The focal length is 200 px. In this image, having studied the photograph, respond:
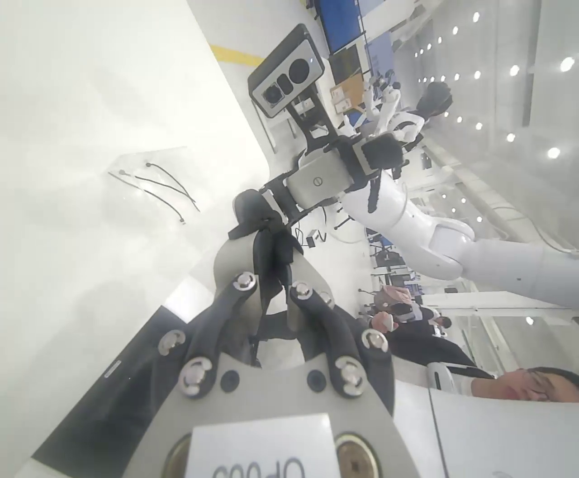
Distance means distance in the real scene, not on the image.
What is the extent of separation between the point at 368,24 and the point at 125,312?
250.95 inches

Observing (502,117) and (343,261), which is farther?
(502,117)

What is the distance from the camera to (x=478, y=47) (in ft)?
14.061

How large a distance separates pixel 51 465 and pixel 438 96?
2.518m

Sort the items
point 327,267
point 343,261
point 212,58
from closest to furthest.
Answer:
point 212,58
point 327,267
point 343,261

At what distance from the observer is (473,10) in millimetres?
4171

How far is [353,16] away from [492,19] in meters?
2.687

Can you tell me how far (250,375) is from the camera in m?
0.062

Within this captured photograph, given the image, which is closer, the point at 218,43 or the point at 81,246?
the point at 81,246

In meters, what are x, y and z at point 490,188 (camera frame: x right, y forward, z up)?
(4.750, 4.520, 1.089)

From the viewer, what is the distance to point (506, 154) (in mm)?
4275

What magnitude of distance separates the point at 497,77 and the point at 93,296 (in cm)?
692.1

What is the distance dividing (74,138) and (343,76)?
287.7 centimetres

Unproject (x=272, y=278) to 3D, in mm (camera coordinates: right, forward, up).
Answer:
(-4, 120, -24)

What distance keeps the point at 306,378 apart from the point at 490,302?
5.463m

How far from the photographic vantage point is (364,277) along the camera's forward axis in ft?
14.829

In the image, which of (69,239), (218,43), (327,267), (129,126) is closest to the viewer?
(69,239)

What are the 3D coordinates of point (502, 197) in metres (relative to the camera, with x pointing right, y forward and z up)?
(4.816, 4.324, 0.867)

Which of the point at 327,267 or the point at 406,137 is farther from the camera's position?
the point at 327,267

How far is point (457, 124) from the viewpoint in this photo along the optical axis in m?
5.162

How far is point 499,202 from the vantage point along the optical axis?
4.275 m

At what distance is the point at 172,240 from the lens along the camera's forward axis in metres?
0.273

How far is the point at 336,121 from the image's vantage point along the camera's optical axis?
1.769m
